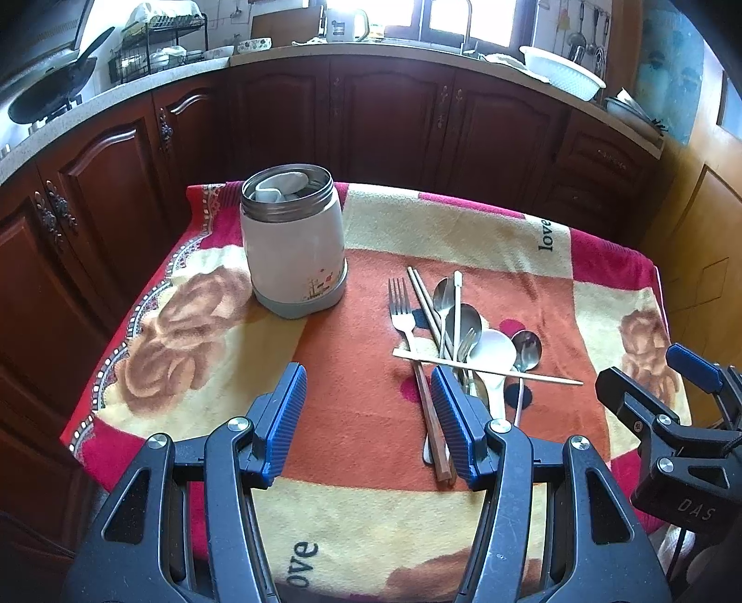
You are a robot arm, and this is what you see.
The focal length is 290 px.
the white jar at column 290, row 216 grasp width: 9.2 cm
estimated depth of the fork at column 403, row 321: 29.4 cm
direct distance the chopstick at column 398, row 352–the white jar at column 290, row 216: 15.4 cm
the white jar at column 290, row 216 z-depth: 21.0 cm
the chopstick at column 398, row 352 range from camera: 26.4 cm
